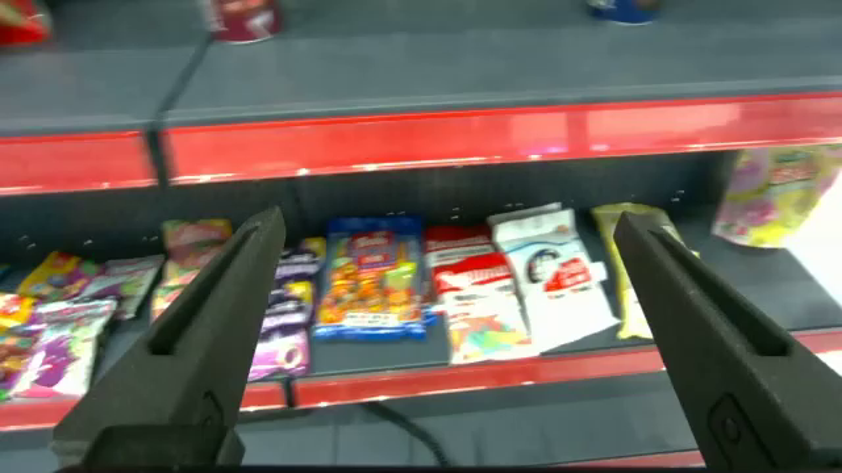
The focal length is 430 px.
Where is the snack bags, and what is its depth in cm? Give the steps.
Location: (375, 275)
Opposite edges: (324, 279), (422, 279)
Size in pixels = 422 - 324 = 98 px
Physical size: about 15.5 cm
Distance = focal length * physical size / size in pixels = 430 * 15.5 / 98 = 68.0 cm
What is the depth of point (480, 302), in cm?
65.0
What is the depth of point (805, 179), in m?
0.711
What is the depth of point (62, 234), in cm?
75.1
